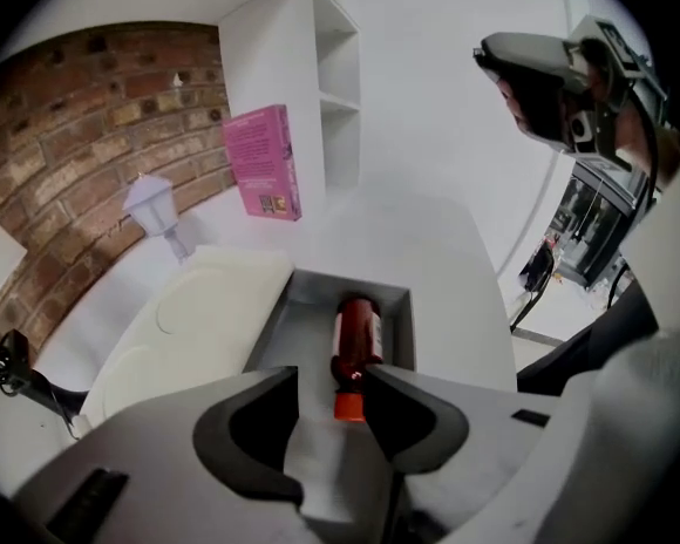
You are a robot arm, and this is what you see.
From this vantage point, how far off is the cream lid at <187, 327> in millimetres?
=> About 121 mm from the camera.
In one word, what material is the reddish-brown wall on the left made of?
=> brick
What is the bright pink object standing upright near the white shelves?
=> a book or box
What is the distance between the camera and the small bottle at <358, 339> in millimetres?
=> Its depth is about 146 mm.
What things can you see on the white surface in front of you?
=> bottle, grey container, cream lid, small lantern, pink book or box
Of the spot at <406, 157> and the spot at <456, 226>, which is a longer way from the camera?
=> The spot at <406, 157> is further away.
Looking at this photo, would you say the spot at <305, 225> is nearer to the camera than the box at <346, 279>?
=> Nope
